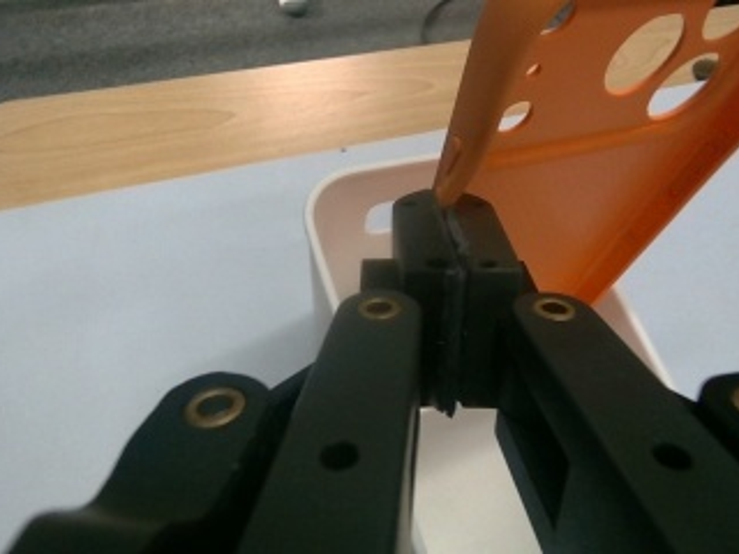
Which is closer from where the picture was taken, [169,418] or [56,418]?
[169,418]

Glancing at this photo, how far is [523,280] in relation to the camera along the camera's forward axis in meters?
0.09

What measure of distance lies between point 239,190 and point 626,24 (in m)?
0.22

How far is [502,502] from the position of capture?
215 mm

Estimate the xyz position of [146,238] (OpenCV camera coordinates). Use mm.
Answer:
(-111, -19, 259)

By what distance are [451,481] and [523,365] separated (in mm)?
161

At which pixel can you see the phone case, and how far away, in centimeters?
[608,148], 12.2 centimeters

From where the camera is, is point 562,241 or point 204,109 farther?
point 204,109

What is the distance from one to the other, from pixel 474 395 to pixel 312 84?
12.13 inches

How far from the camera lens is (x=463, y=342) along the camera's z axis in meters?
0.09

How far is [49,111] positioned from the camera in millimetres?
317

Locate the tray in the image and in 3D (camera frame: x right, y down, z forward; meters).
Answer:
[347,231], at (-0.008, -0.018, 0.199)

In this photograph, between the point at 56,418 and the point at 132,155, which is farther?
the point at 132,155

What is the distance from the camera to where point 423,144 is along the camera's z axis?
307mm

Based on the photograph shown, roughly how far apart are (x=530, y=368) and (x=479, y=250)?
2.7cm

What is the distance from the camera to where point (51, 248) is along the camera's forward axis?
0.25m

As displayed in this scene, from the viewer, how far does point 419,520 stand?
209mm

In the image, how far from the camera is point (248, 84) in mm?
344

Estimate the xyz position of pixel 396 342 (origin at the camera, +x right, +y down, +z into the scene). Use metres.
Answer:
(0.004, 0.010, 0.073)
